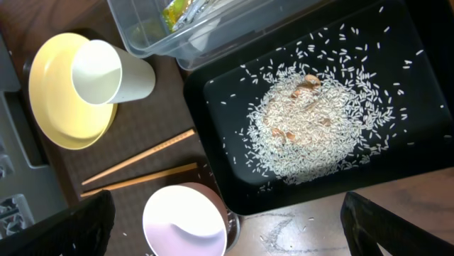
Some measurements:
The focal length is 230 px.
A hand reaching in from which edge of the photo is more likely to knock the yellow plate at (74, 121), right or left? left
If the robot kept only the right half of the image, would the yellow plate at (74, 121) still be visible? no
